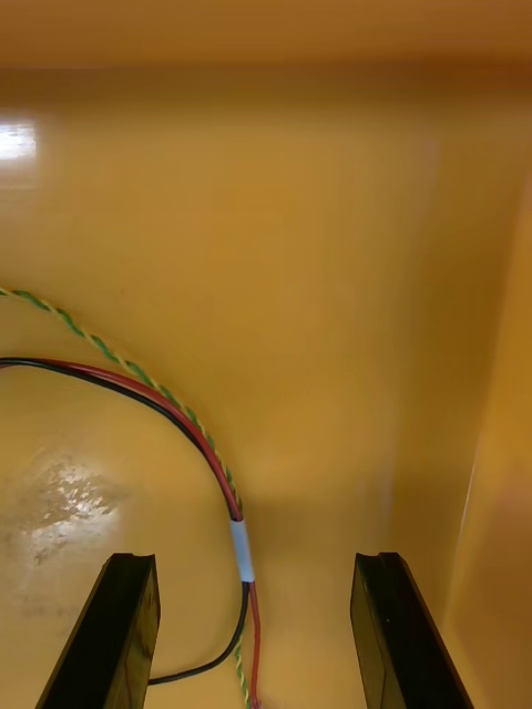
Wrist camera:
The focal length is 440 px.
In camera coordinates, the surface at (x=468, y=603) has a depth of 12.7 centimetres.
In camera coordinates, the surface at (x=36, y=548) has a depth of 13.4 centimetres.
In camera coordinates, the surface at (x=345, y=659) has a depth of 15.3 centimetres.
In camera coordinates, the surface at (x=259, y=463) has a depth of 12.3 centimetres.
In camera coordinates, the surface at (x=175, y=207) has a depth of 9.9 centimetres.
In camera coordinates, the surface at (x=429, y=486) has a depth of 12.7 centimetres.
